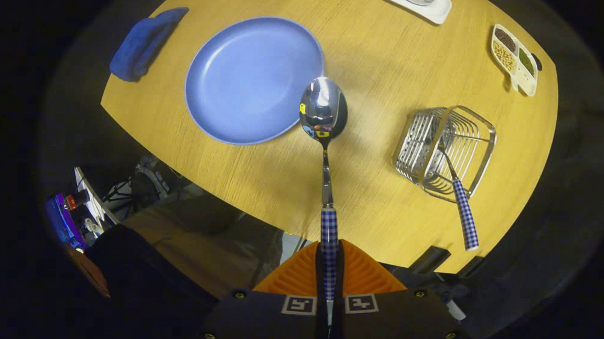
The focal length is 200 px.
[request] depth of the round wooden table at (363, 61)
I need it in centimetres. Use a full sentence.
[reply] From the viewpoint of this photo, the round wooden table at (363, 61) is 22.2 centimeters away.
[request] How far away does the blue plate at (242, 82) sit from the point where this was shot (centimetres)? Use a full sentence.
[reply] The distance from the camera to the blue plate at (242, 82) is 25.0 centimeters.
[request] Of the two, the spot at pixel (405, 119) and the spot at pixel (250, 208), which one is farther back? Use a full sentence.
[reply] Depth comparison of the spot at pixel (405, 119) and the spot at pixel (250, 208): the farther is the spot at pixel (250, 208).
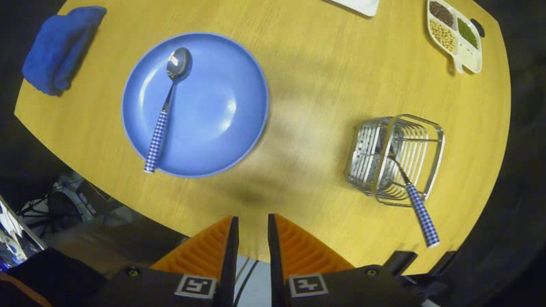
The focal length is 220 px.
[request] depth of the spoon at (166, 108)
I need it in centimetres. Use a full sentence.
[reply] From the viewpoint of this photo, the spoon at (166, 108) is 27.3 centimeters away.
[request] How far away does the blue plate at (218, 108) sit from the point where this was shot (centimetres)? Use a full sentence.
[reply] The distance from the camera to the blue plate at (218, 108) is 28.1 centimeters.
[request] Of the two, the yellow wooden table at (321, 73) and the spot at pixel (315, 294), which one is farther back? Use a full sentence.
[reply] Depth comparison of the yellow wooden table at (321, 73) and the spot at pixel (315, 294): the farther is the yellow wooden table at (321, 73).
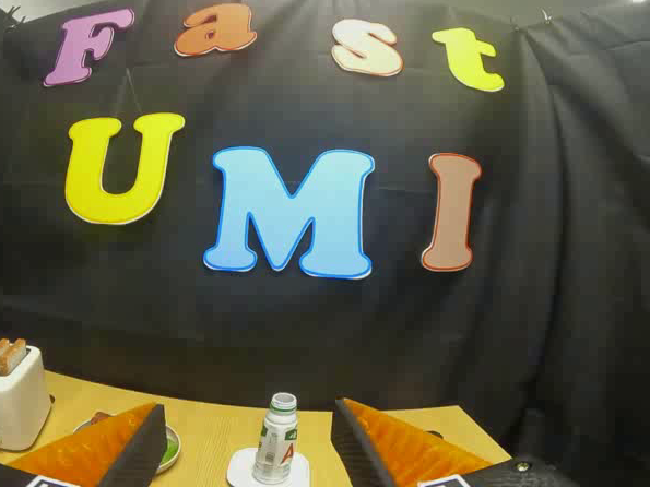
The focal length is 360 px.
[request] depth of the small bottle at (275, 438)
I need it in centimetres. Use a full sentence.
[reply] From the viewpoint of this photo, the small bottle at (275, 438) is 44.3 centimeters away.
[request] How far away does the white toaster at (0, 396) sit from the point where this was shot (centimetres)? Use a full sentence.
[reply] The distance from the camera to the white toaster at (0, 396) is 32.9 centimeters.
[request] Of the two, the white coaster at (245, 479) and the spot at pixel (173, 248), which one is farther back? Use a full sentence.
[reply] Depth comparison of the white coaster at (245, 479) and the spot at pixel (173, 248): the farther is the spot at pixel (173, 248).
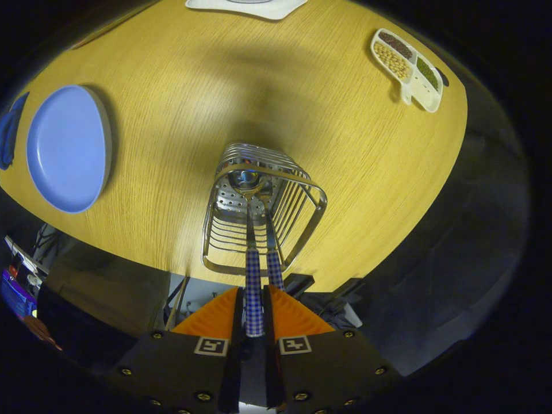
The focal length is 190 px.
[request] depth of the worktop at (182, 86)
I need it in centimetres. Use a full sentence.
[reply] From the viewpoint of this photo, the worktop at (182, 86) is 13.5 centimeters away.
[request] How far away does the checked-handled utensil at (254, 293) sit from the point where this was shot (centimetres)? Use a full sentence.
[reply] The distance from the camera to the checked-handled utensil at (254, 293) is 12.0 centimeters.
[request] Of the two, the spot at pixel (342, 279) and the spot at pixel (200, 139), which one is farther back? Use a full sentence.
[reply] Depth comparison of the spot at pixel (342, 279) and the spot at pixel (200, 139): the farther is the spot at pixel (342, 279).
